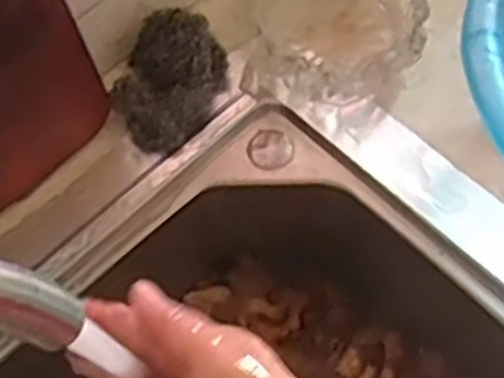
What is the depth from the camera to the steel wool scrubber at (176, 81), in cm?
61.3
